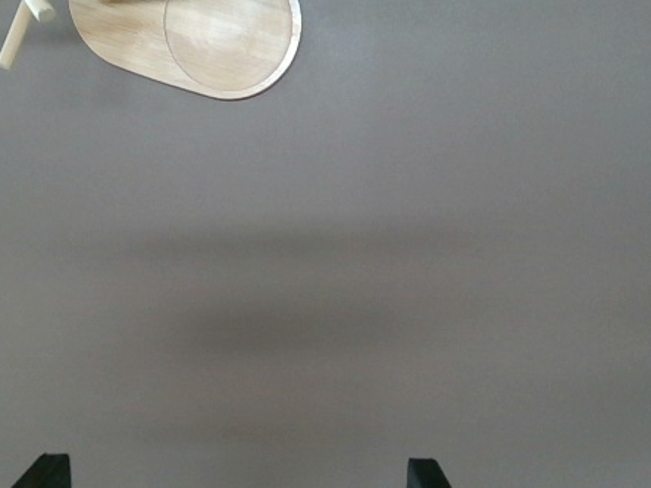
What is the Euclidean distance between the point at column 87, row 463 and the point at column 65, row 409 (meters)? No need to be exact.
0.07 meters.

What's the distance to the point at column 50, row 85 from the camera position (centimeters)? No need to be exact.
53 centimeters.

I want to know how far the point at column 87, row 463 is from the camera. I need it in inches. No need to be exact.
24 inches.

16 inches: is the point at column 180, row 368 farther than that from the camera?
Yes.

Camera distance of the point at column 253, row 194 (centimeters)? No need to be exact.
56 centimeters.

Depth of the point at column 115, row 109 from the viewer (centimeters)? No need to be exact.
54 centimeters.

